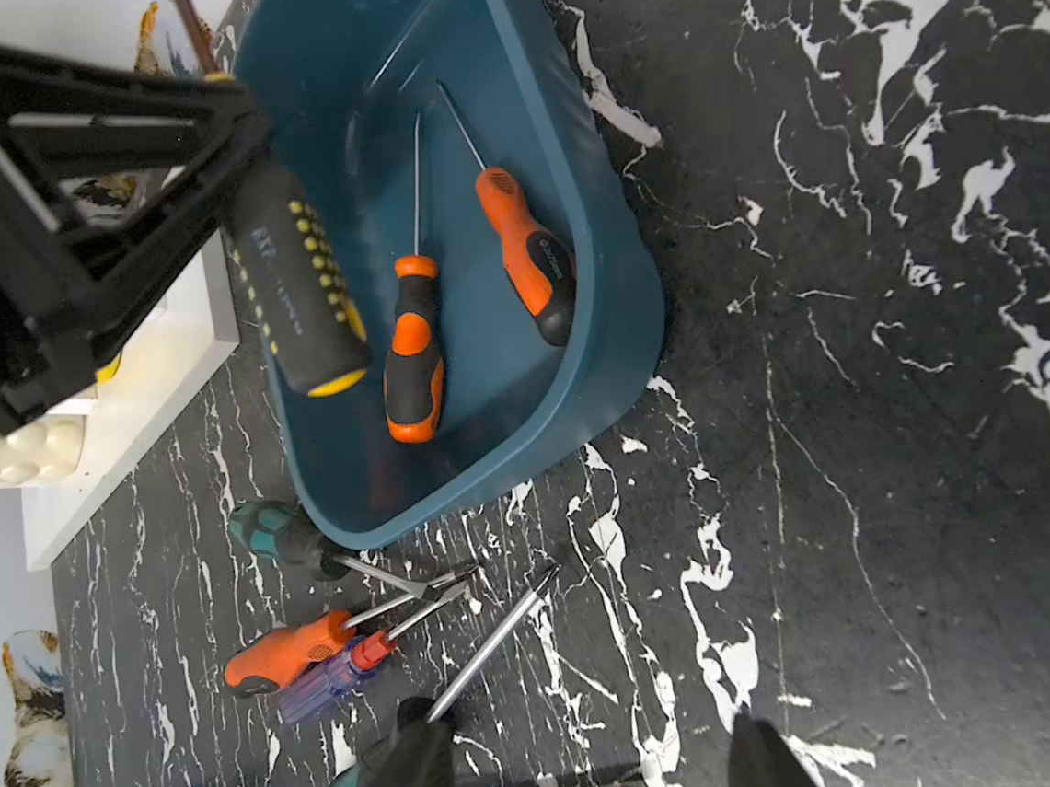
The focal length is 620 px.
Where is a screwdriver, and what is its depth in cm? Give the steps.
Pixel: (411, 364)
Endpoints: (414, 130), (414, 443)
Apparent span = 443 - 130 = 313 px
True span ≈ 15.2 cm
Distance = focal length × true span / apparent span = 620 × 15.2 / 313 = 30.1 cm
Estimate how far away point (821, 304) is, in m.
0.194
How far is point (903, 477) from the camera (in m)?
0.179
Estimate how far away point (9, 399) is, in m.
0.152
